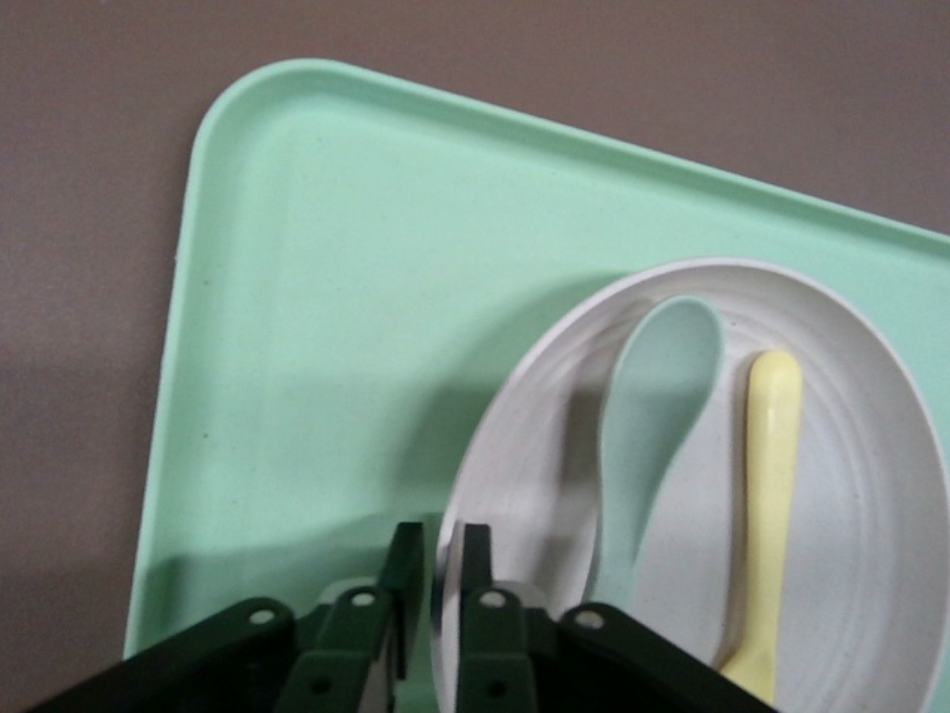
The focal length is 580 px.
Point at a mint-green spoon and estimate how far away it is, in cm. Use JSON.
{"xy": [664, 378], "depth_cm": 17.9}
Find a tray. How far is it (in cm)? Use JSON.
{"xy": [388, 233], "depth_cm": 16.8}
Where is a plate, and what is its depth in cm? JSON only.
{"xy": [863, 630], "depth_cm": 20.4}
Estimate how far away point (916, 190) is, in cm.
24.7
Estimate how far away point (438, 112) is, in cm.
17.0
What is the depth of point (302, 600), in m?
0.157
